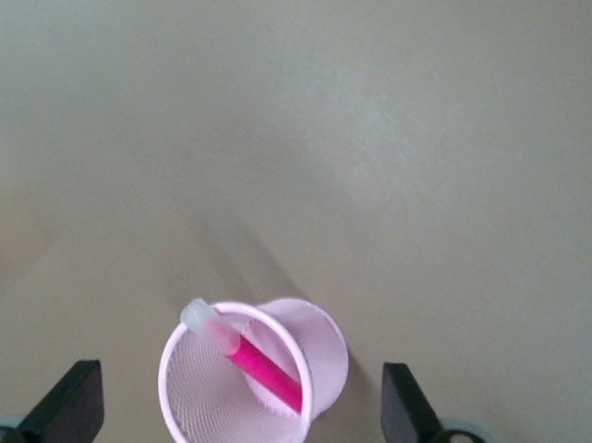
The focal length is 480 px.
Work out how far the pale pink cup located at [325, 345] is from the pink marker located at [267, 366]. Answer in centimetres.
4
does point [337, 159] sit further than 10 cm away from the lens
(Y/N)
Y
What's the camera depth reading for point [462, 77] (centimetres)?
31
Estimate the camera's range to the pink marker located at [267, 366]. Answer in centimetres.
28
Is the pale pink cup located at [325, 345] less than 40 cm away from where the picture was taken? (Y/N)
Y
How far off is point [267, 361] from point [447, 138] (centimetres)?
18
